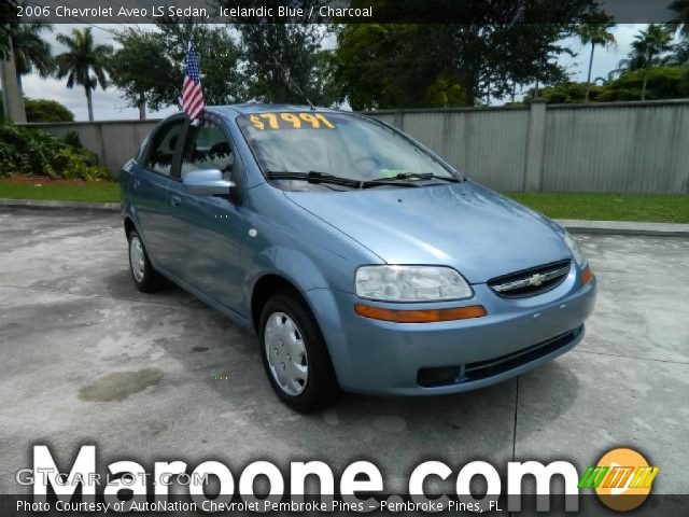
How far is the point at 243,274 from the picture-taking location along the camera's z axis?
3.01 meters

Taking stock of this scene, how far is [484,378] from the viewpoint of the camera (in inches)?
95.0

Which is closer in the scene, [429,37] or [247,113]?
[247,113]

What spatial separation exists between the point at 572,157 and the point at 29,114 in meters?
57.6

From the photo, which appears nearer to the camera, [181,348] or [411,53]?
[181,348]

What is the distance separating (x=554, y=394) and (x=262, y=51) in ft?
53.9

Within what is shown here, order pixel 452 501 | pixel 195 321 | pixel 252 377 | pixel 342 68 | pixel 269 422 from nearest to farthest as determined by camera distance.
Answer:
pixel 452 501 < pixel 269 422 < pixel 252 377 < pixel 195 321 < pixel 342 68

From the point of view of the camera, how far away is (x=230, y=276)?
318 cm

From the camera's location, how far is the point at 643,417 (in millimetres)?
2709

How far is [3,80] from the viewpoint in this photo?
21.6 m

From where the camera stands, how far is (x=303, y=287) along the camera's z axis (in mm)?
2502

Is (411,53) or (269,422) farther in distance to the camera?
(411,53)

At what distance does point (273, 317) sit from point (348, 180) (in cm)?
91

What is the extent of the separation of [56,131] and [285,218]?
710 inches

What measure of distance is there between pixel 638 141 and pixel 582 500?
11.4m

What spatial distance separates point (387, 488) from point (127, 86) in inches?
964

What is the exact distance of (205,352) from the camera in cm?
357

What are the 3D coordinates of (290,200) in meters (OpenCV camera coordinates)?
(-0.29, -0.30, 2.79)

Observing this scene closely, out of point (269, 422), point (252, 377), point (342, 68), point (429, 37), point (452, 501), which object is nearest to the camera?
point (452, 501)

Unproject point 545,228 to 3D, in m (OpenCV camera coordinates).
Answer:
(1.10, -0.16, 2.89)

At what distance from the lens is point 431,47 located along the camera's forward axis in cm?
2009

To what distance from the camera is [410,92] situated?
21.9 metres

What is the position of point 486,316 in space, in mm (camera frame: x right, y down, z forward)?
(617, 251, 2301)
